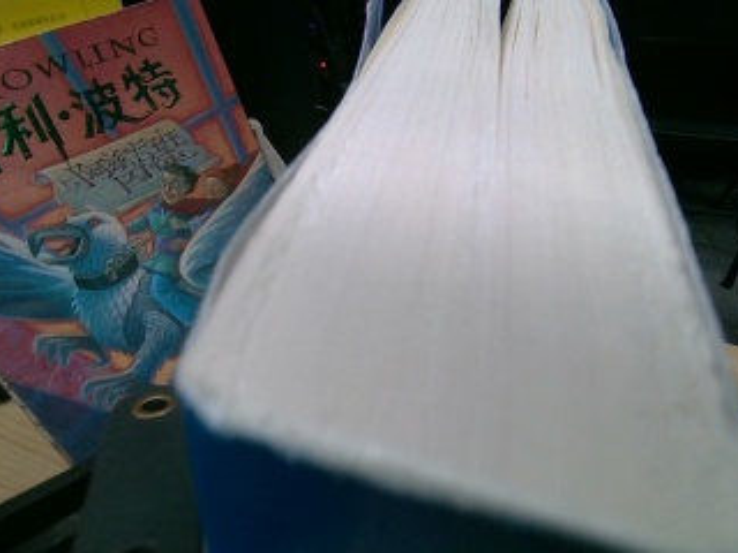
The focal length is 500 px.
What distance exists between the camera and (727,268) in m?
1.459

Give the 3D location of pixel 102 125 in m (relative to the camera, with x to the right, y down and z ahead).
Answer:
(-0.129, -0.073, 0.238)

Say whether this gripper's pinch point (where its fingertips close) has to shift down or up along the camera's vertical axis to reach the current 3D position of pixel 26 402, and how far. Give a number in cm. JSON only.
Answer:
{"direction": "down", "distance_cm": 4.7}

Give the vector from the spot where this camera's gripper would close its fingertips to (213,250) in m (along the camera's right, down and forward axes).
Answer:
(-0.093, -0.021, 0.167)

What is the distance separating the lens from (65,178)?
0.231 meters

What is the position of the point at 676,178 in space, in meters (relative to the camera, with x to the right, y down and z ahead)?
(1.125, -0.359, 1.857)

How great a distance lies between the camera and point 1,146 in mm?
215

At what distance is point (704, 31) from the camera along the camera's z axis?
1194 mm

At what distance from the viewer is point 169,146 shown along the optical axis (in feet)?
0.847

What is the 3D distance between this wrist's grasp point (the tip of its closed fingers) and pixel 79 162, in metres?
0.198

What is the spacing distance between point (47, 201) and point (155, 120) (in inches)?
2.57

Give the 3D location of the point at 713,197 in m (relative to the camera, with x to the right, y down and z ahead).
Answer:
(1.187, -0.274, 1.750)

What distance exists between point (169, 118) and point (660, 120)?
4.463ft

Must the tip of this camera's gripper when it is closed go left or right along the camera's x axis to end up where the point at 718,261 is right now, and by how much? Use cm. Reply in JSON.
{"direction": "right", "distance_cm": 101.4}

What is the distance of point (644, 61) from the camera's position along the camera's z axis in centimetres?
140.3

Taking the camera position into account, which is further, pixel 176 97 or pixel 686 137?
pixel 686 137

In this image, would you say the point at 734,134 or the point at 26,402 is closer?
the point at 26,402

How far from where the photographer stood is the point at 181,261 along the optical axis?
0.266 metres

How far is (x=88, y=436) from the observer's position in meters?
0.220

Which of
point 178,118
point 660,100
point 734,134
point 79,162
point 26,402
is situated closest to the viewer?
point 26,402

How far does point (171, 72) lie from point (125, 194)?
66 millimetres

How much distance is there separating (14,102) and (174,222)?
0.284 feet

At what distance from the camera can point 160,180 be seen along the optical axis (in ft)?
0.848

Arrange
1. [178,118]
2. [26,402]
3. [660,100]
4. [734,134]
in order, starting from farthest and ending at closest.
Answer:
[660,100]
[734,134]
[178,118]
[26,402]

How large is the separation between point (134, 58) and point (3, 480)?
24.3 centimetres

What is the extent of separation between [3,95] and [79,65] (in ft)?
0.114

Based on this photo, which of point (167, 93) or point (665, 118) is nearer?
point (167, 93)
